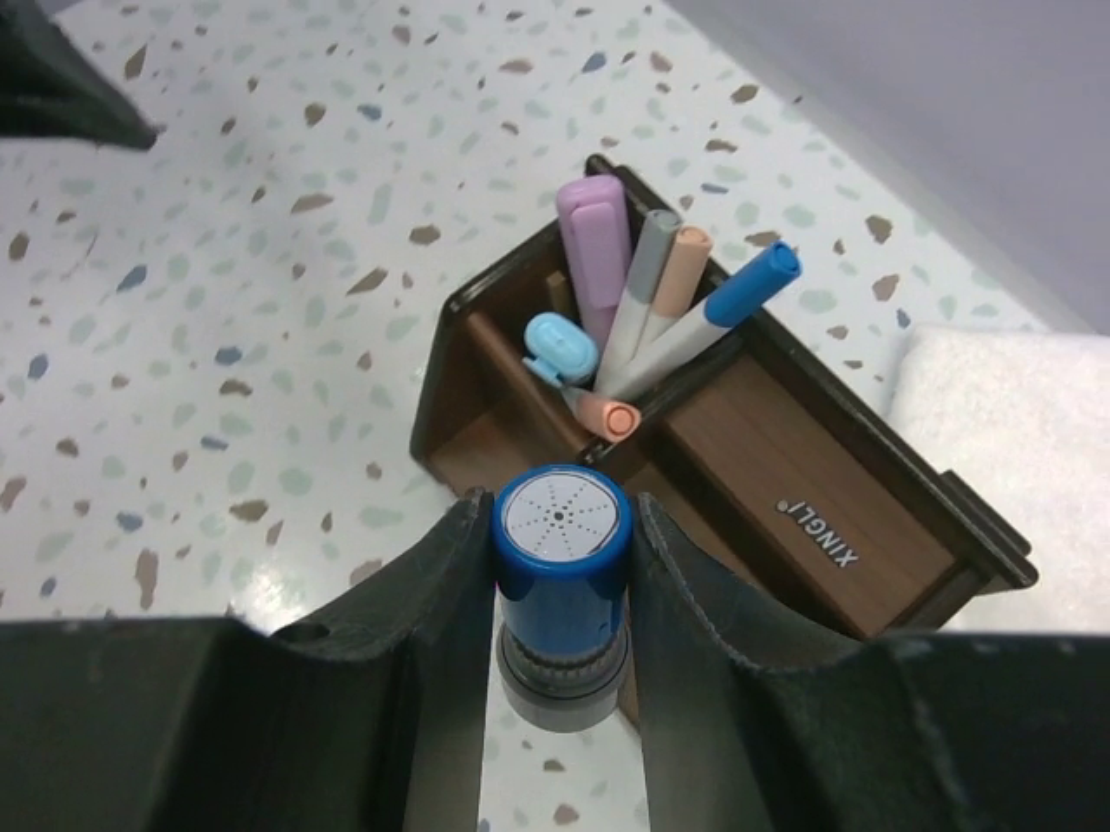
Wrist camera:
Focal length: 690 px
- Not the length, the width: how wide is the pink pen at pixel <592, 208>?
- I'd estimate 22 mm.
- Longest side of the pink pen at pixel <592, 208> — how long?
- I'd guess 57 mm.
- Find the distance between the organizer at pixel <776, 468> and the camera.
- About 221 mm.
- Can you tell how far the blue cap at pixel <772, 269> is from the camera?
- Looks like 188 mm.
